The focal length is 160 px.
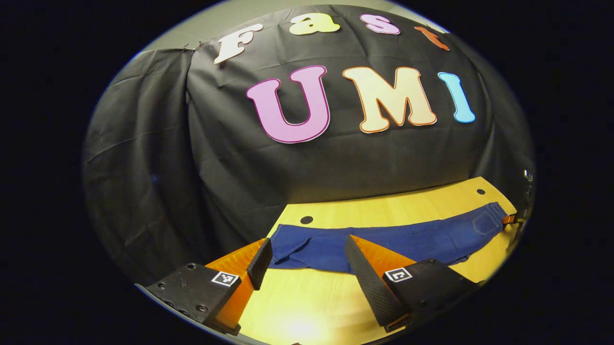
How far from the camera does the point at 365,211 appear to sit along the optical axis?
0.559 metres

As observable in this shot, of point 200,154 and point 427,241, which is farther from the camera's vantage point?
point 200,154

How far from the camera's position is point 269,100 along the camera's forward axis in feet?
1.635

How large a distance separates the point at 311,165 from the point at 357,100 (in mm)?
329

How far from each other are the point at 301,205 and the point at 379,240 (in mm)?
419

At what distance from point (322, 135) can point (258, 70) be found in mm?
416

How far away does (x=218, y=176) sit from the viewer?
70.9cm

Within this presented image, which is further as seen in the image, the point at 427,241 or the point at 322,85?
the point at 322,85

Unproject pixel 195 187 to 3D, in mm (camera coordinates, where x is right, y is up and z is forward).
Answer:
(-617, -71, 681)

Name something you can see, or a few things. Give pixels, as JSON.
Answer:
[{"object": "desk", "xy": [312, 302]}]

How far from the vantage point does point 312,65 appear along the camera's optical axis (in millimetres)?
417

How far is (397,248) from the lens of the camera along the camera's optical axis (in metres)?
0.333

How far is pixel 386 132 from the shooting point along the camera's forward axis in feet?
1.581

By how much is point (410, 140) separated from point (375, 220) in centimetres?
36.9

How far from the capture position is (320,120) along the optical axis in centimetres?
50.2

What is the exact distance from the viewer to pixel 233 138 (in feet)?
1.974

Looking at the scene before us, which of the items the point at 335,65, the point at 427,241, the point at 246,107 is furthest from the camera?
the point at 246,107

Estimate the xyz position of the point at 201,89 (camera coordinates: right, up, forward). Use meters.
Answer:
(-0.522, 0.482, 0.504)
